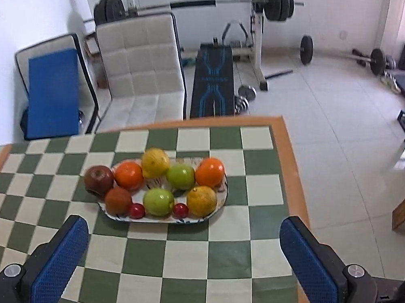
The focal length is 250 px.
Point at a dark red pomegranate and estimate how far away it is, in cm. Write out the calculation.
Location: (99, 179)
Edge pixels: (86, 169), (110, 190)
Apparent size = sqrt((110 - 86)^2 + (190 - 169)^2) = 32 px
Physical size ≈ 6.4 cm
Distance = focal length * physical size / apparent size = 250 * 6.4 / 32 = 50.0 cm
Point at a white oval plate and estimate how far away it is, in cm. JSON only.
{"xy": [223, 197], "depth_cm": 48.0}
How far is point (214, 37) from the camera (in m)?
2.15
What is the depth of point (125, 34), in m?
1.10
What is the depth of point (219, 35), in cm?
213.7
